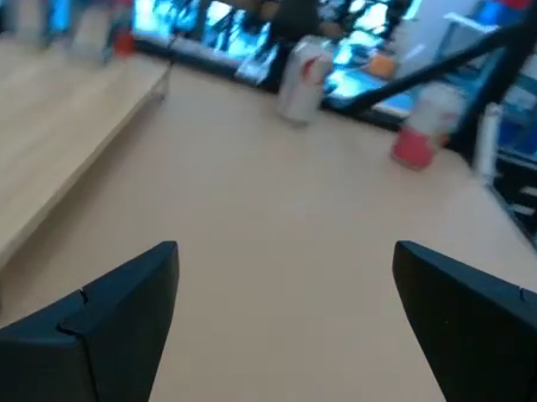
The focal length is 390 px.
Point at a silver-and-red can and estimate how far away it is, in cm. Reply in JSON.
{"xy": [429, 127], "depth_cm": 55.9}
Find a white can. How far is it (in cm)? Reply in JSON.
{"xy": [310, 64], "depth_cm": 57.0}
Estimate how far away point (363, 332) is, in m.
0.317
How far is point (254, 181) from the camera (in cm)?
44.8
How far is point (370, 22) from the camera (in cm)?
225.7
